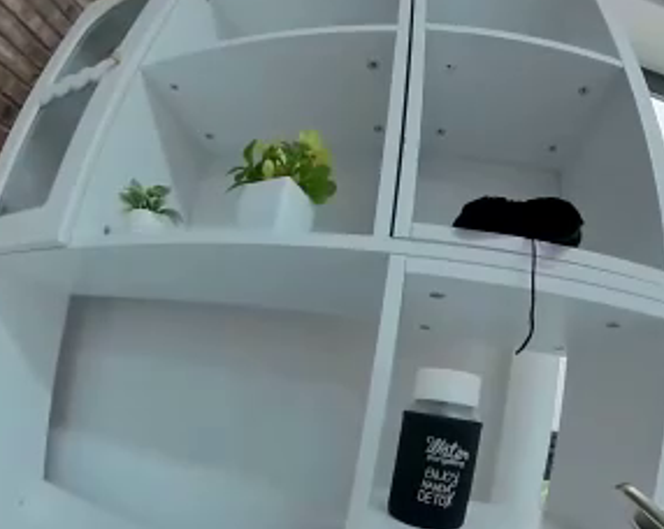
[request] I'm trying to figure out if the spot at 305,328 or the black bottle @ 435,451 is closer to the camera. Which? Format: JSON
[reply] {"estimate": "black bottle @ 435,451"}
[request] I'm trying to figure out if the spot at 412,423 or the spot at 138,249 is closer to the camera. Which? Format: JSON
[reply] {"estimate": "spot at 412,423"}
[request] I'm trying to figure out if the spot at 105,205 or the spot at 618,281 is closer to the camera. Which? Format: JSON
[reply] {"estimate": "spot at 618,281"}
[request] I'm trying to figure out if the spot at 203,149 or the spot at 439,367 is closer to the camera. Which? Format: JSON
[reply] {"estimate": "spot at 439,367"}
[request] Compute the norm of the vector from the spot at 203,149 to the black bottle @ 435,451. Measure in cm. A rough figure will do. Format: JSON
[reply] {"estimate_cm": 66}
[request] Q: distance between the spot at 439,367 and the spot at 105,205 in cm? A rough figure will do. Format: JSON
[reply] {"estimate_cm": 55}
